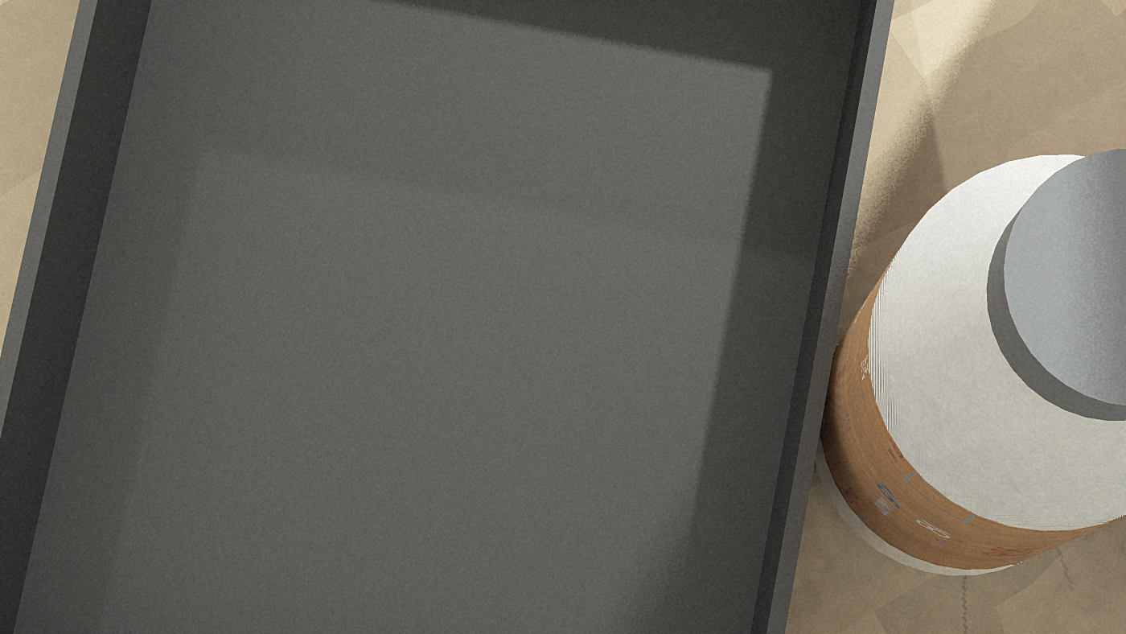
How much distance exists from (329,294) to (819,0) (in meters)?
0.096

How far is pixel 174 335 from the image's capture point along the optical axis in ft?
1.492

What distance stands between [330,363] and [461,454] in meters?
0.026

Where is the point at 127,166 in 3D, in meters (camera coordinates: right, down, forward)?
(-0.073, -0.025, 0.459)

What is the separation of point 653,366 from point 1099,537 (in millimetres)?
78

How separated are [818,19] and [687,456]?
0.254 ft

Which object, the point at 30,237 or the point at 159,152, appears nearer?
the point at 30,237

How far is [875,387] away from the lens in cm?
36.8

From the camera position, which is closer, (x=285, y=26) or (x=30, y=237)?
(x=30, y=237)

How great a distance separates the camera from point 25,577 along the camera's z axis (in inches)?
17.64

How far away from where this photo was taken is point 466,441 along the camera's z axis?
0.452 metres

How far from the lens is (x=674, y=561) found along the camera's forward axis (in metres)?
0.449

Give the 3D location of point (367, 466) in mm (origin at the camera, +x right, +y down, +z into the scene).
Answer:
(-32, 24, 451)

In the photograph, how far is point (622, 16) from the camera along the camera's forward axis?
0.464 metres

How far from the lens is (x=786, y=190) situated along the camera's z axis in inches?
18.06

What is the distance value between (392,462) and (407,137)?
5.4 cm

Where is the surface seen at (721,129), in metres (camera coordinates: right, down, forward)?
(0.027, -0.031, 0.460)

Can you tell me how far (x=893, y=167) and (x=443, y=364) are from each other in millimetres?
83

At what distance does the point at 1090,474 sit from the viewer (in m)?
0.342

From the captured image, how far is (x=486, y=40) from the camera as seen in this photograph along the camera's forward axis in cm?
46.3

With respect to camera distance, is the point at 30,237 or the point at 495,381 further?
the point at 495,381
